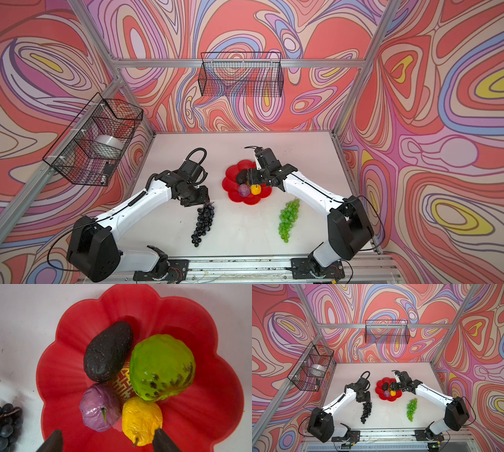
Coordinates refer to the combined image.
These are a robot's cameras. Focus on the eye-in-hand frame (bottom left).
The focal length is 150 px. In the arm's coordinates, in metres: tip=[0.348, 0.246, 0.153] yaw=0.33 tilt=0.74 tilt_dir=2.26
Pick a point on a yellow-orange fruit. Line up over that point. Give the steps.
Yellow-orange fruit: pixel (141, 420)
Where the gripper would land: (130, 413)
Gap right in the picture ≈ 0.012 m
Gap up in the picture ≈ -0.005 m
Picture right, in the arm's axes = (cos(yaw), sin(yaw)) = (cos(0.33), sin(0.33)) = (0.946, 0.324)
Picture up, in the arm's axes = (-sin(yaw), cos(yaw)) = (-0.324, 0.946)
Move = gap right × picture right + gap up × picture up = 0.012 × (0.946, 0.324) + (-0.005) × (-0.324, 0.946) = (0.013, -0.001) m
New position = tip + move = (0.348, 0.246) + (0.013, -0.001) = (0.361, 0.245) m
Distance to move = √(0.013² + (-0.001)²) = 0.013 m
Lined up before moving (within 0.02 m)? 0.013 < 0.02, so yes
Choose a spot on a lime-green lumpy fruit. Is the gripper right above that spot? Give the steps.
Lime-green lumpy fruit: pixel (161, 367)
Where the gripper would land: (130, 413)
Gap right in the picture ≈ 0.038 m
Gap up in the picture ≈ 0.047 m
Picture right, in the arm's axes = (cos(yaw), sin(yaw)) = (cos(0.33), sin(0.33)) = (0.946, 0.324)
Picture up, in the arm's axes = (-sin(yaw), cos(yaw)) = (-0.324, 0.946)
Move = gap right × picture right + gap up × picture up = 0.038 × (0.946, 0.324) + 0.047 × (-0.324, 0.946) = (0.021, 0.057) m
New position = tip + move = (0.348, 0.246) + (0.021, 0.057) = (0.369, 0.303) m
Distance to move = √(0.021² + 0.057²) = 0.061 m
Lined up (within 0.02 m)? 0.061 ≥ 0.02, so no
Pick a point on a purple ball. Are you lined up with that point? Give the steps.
Purple ball: pixel (99, 411)
Where the gripper would land: (130, 413)
Gap right in the picture ≈ -0.037 m
Gap up in the picture ≈ 0.002 m
Picture right, in the arm's axes = (cos(yaw), sin(yaw)) = (cos(0.33), sin(0.33)) = (0.946, 0.324)
Picture up, in the arm's axes = (-sin(yaw), cos(yaw)) = (-0.324, 0.946)
Move = gap right × picture right + gap up × picture up = -0.037 × (0.946, 0.324) + 0.002 × (-0.324, 0.946) = (-0.036, -0.010) m
New position = tip + move = (0.348, 0.246) + (-0.036, -0.010) = (0.312, 0.236) m
Distance to move = √((-0.036)² + (-0.010)²) = 0.037 m
Lined up (within 0.02 m)? 0.037 ≥ 0.02, so no
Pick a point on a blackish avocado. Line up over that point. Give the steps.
Blackish avocado: pixel (109, 351)
Where the gripper would land: (130, 413)
Gap right in the picture ≈ -0.024 m
Gap up in the picture ≈ 0.072 m
Picture right, in the arm's axes = (cos(yaw), sin(yaw)) = (cos(0.33), sin(0.33)) = (0.946, 0.324)
Picture up, in the arm's axes = (-sin(yaw), cos(yaw)) = (-0.324, 0.946)
Move = gap right × picture right + gap up × picture up = -0.024 × (0.946, 0.324) + 0.072 × (-0.324, 0.946) = (-0.046, 0.060) m
New position = tip + move = (0.348, 0.246) + (-0.046, 0.060) = (0.302, 0.306) m
Distance to move = √((-0.046)² + 0.060²) = 0.076 m
Lined up before moving (within 0.02 m)? 0.076 ≥ 0.02, so no
